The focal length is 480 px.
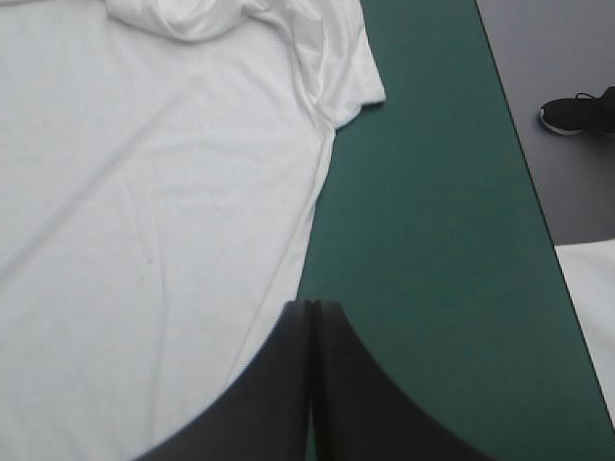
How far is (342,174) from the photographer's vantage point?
0.448 meters

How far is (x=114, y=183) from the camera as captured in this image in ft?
1.415

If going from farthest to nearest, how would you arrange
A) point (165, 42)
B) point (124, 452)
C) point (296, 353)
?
point (165, 42)
point (124, 452)
point (296, 353)

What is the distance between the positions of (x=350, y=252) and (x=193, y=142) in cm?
17.8

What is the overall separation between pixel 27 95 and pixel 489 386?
1.588 feet

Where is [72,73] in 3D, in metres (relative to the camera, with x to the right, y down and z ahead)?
(-0.227, -0.152, 0.466)

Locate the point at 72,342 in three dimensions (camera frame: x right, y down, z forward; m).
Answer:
(-0.184, 0.087, 0.386)

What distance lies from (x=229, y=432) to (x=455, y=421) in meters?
0.361

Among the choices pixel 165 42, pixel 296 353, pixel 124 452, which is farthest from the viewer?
pixel 165 42

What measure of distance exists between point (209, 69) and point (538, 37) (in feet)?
4.600

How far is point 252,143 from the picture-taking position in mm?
453

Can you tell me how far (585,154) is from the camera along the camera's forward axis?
1446 millimetres

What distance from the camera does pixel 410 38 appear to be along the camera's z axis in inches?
19.86

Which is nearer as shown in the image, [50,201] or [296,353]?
[296,353]

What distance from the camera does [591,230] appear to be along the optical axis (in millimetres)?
1360

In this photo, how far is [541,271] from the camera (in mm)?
429

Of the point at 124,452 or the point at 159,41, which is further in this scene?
the point at 159,41

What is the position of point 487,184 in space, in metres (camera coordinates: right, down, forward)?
(0.168, -0.043, 0.454)

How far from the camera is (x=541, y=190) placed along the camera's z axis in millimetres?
1394

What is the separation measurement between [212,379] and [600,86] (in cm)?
155.2

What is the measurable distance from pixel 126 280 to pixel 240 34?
271 mm

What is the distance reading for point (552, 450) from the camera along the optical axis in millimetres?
382

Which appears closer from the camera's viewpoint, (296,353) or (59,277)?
(296,353)
